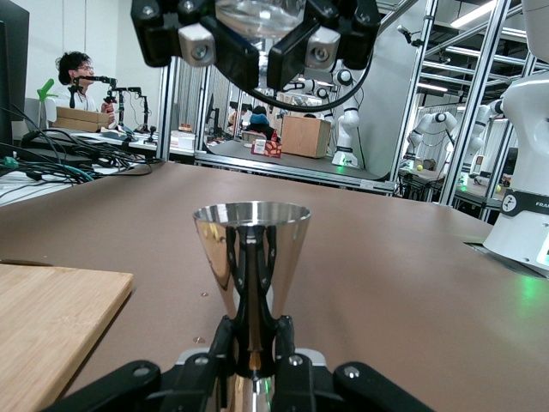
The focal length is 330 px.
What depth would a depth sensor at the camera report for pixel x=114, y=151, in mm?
about 1131 mm
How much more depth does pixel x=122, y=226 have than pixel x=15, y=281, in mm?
about 243 mm
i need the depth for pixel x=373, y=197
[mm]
about 1298 mm
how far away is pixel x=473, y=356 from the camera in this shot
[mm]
about 340 mm
